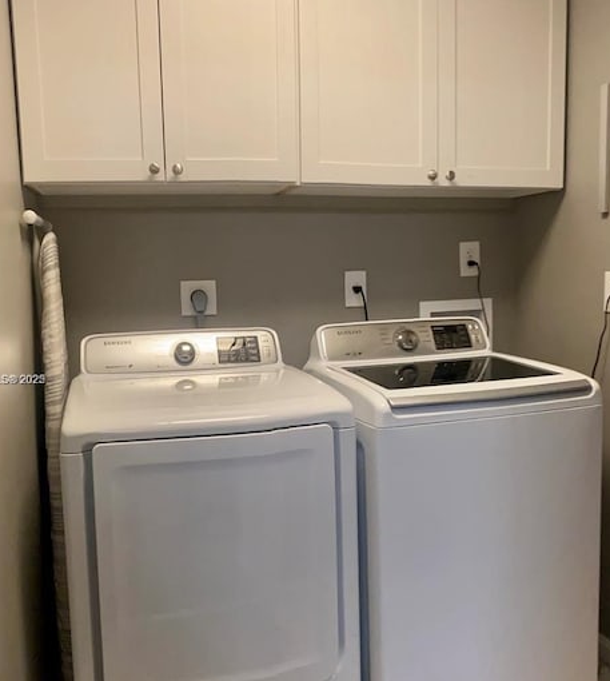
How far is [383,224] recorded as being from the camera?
8.12 feet

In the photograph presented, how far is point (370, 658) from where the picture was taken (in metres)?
1.76

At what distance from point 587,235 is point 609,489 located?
781 millimetres

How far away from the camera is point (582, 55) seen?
2.21 meters

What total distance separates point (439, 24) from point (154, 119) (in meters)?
0.87

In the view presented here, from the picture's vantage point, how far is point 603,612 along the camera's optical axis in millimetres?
2222

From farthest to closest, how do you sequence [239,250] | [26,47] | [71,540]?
1. [239,250]
2. [26,47]
3. [71,540]

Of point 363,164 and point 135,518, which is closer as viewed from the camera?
point 135,518

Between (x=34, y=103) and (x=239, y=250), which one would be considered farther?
(x=239, y=250)

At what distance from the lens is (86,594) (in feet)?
5.05

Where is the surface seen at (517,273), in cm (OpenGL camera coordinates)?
(76, 24, -261)

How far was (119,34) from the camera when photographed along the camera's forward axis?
1869 millimetres

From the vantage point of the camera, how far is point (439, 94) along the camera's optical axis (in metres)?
2.14

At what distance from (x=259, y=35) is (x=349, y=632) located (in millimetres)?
1545

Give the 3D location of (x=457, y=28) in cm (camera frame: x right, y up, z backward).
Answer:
(44, 90, -214)

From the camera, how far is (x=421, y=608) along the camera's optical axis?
1721 millimetres

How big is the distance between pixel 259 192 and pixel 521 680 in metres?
1.56

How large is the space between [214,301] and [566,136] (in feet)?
4.00

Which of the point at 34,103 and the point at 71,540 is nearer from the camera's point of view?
the point at 71,540

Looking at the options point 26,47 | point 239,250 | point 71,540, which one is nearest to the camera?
point 71,540

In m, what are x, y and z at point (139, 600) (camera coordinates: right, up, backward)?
(-0.36, -0.57, -1.54)

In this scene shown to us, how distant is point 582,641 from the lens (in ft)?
6.23

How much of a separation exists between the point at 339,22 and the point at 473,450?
3.97ft
